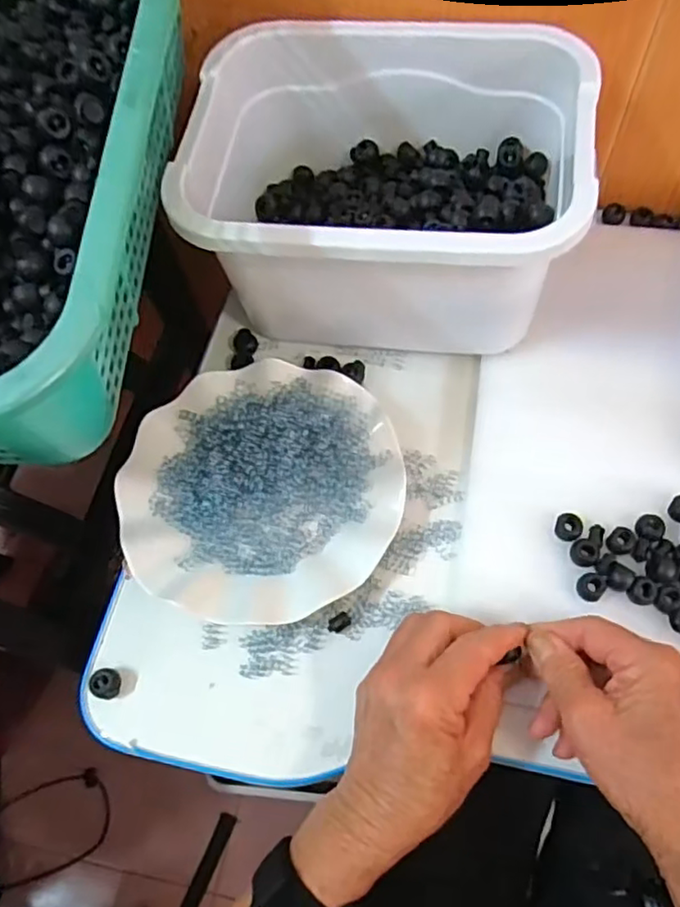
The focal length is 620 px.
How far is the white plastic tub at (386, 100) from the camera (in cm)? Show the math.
Endpoints: (160, 189), (597, 189)
Real size ≈ 30.1 cm
Size in the image = 597 − 160 = 437 px
Depth = focal length × real size ÷ size in the image = 620 × 30.1 ÷ 437 = 42.7 cm
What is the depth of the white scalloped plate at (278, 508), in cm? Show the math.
Endpoints: (114, 488), (407, 488)
Real size ≈ 19.5 cm
Size in the image = 407 − 114 = 293 px
Depth = focal length × real size ÷ size in the image = 620 × 19.5 ÷ 293 = 41.3 cm
